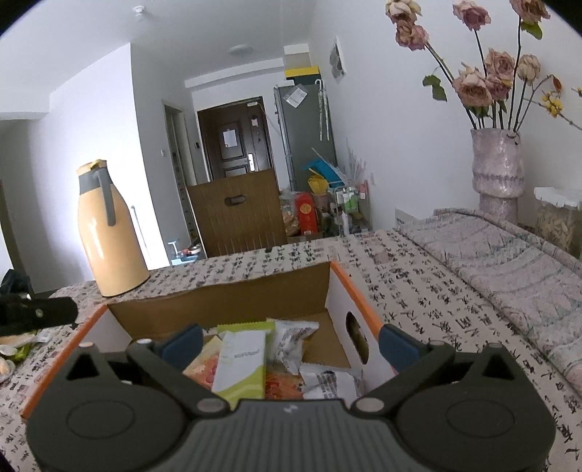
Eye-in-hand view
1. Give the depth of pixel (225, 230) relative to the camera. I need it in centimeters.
114.0 centimeters
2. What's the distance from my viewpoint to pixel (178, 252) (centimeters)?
283.9 centimeters
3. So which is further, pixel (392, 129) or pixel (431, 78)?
pixel (392, 129)
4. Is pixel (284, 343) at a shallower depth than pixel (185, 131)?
yep
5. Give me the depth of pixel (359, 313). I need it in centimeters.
23.5 centimeters
